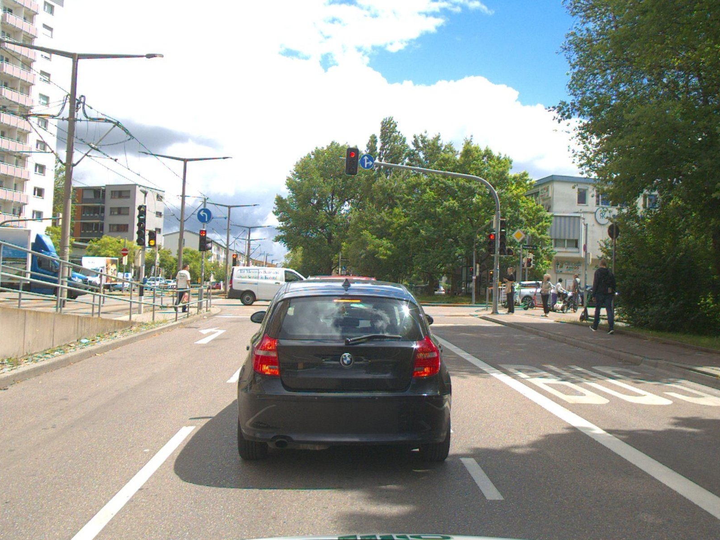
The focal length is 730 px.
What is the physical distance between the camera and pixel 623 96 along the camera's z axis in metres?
18.5

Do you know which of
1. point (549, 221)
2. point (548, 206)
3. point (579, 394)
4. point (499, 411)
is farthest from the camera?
point (548, 206)

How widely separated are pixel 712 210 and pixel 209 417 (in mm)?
16673

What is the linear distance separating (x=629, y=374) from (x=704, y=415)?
3.64m

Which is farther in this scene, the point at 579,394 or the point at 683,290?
the point at 683,290

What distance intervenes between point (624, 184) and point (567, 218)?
47.9 metres

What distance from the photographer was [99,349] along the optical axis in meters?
12.9

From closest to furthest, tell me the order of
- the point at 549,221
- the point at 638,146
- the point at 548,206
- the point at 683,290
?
the point at 638,146 < the point at 683,290 < the point at 549,221 < the point at 548,206

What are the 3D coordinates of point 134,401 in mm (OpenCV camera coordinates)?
(-2640, 1466, 8512)

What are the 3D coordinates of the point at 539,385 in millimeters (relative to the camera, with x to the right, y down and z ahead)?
(2516, 1543, 10196)

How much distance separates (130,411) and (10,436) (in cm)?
138

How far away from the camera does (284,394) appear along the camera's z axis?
17.4 feet

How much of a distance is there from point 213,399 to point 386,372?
12.8ft

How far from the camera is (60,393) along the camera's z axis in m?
8.98

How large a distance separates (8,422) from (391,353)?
13.7ft

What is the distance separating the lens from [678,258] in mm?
20003

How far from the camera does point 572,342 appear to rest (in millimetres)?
17199

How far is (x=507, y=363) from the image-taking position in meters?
12.8

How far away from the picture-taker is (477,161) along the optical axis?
195 feet

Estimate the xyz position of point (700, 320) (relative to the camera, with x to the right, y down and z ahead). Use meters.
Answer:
(9.37, 1.32, 20.03)

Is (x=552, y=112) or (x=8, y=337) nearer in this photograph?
(x=8, y=337)

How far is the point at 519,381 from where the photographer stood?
10.6 meters
